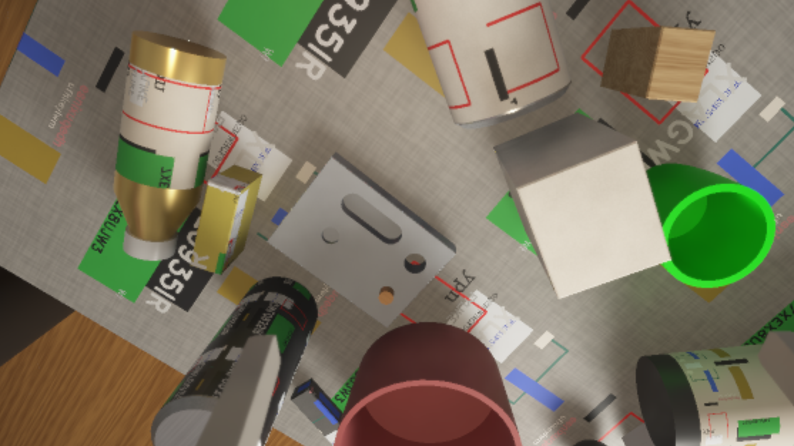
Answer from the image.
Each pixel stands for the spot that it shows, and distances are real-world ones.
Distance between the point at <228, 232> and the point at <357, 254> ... 8.1 cm
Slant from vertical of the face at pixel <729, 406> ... 57°
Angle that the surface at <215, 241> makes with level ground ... 0°
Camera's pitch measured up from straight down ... 20°
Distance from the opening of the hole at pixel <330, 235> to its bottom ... 0.4 cm
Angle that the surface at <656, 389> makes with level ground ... 90°
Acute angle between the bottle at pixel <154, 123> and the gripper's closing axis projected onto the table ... 72°
